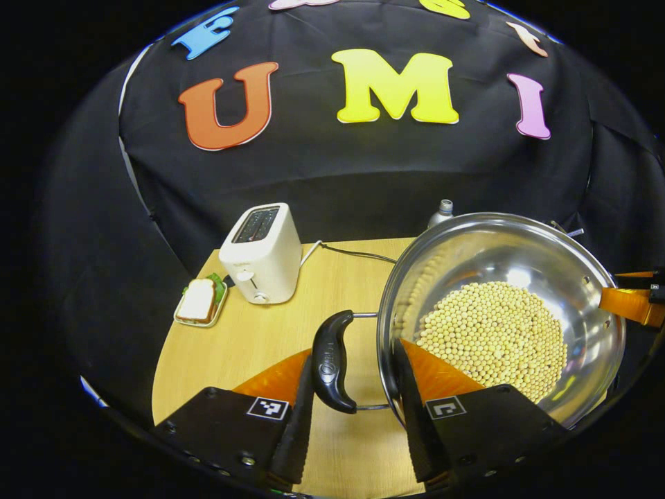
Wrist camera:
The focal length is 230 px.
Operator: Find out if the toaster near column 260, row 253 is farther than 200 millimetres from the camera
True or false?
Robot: True
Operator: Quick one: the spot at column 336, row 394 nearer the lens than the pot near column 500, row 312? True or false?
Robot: True
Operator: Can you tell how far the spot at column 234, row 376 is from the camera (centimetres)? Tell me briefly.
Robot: The spot at column 234, row 376 lies at roughly 32.7 centimetres from the camera.
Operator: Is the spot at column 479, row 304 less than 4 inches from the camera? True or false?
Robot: False
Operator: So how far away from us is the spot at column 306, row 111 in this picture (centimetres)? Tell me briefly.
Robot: In this image, the depth of the spot at column 306, row 111 is roughly 48.5 centimetres.
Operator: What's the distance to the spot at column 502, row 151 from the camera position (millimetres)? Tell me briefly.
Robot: Along the camera's viewing axis, the spot at column 502, row 151 is 473 millimetres out.
